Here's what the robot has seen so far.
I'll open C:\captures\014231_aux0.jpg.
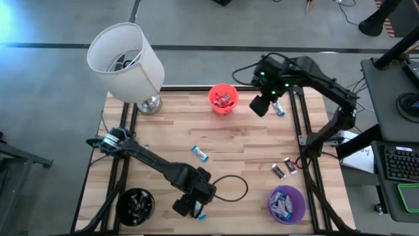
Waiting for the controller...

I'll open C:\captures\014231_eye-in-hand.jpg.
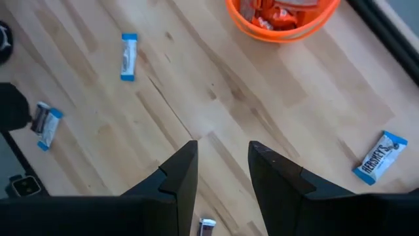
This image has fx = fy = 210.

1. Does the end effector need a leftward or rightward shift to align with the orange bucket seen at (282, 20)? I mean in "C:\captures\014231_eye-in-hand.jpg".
Right, as far as I can tell.
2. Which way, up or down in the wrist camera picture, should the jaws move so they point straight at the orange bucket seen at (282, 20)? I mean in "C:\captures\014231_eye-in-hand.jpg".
Looks like up.
